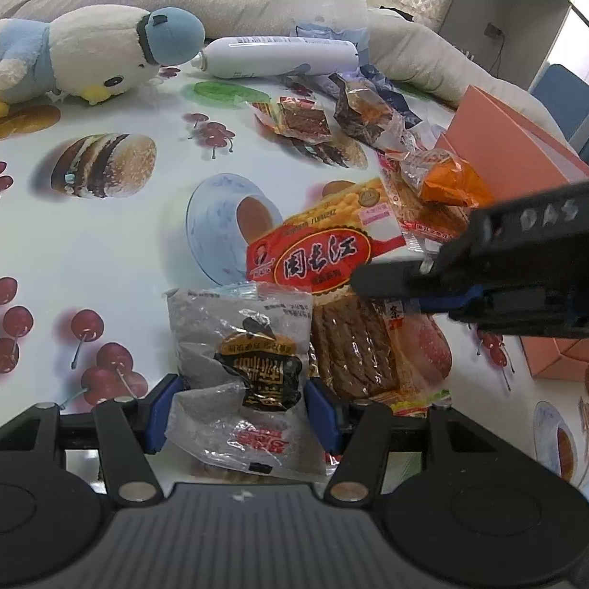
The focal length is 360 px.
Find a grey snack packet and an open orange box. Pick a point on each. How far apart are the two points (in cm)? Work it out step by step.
Grey snack packet: pixel (245, 346), depth ≈ 14.8 cm
Open orange box: pixel (499, 135), depth ≈ 27.9 cm
Gap across the image ≈ 33.3 cm
Depth gap = 27.9 − 14.8 = 13.1 cm
Straight-line distance = √(gap across the image² + depth gap²) = √(33.3² + 13.1²) = 35.8 cm
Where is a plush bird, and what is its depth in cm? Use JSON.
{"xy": [76, 52], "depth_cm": 24.7}
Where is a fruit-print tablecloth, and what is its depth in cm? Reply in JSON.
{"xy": [102, 250], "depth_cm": 20.6}
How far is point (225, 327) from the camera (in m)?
0.15
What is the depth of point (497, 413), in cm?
19.2
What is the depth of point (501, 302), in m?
0.15
